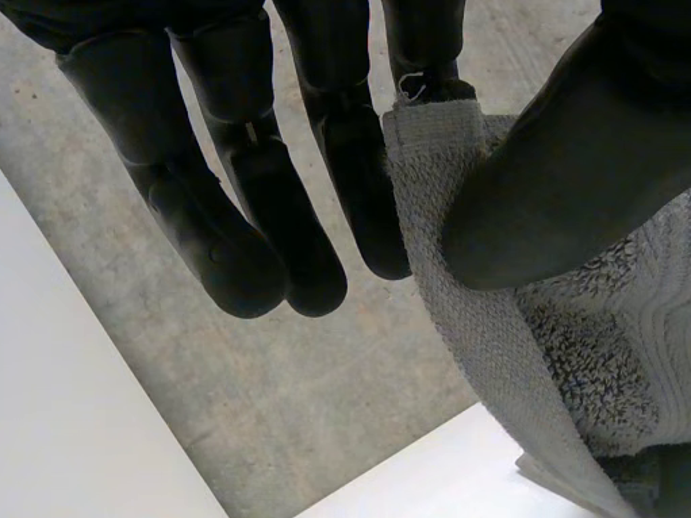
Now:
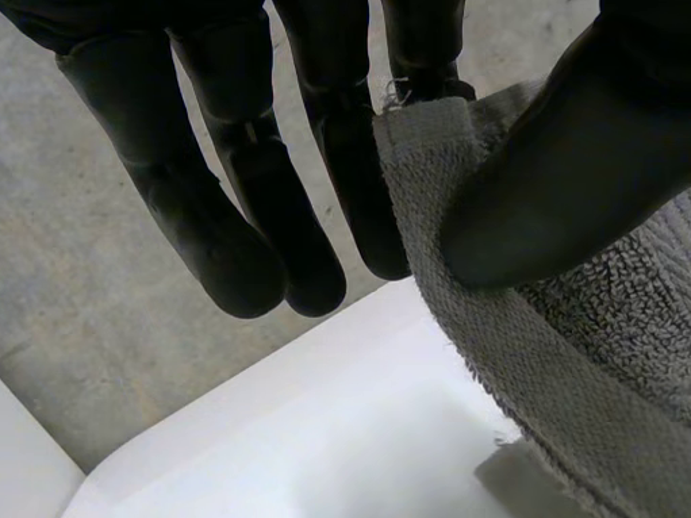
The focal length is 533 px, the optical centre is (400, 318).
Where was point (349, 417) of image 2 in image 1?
[520, 501]
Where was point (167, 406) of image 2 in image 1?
[321, 489]
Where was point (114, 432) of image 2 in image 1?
[275, 512]
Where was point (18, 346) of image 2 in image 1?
[204, 433]
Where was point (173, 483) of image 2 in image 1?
out of view
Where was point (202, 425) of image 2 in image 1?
[362, 507]
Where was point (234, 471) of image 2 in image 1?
out of view
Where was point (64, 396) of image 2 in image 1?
[237, 478]
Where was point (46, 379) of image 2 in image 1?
[224, 462]
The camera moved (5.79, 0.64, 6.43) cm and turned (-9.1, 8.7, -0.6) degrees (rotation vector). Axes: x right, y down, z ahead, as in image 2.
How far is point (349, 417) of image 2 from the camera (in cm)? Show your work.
Match in image 1: (520, 501)
Lens distortion: small
With the camera's turn undone = (520, 501) rotated by (9.1, -8.7, 0.6) degrees = (433, 408)
Disparity in x = 433 - 349 = 84 px
Pixels from centre = 433 - 400 = 33 px
Depth = (focal length * move right - pixels from centre * move ahead) / disparity = (533 * 5.79 - 33 * 6.43) / 84 = (3086.07 - 212.19) / 84 = 2873.88 / 84 = 34.2 cm
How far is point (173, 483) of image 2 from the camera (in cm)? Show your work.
Match in image 1: out of view, so can't triangulate
Depth by eye: about 39.4 cm
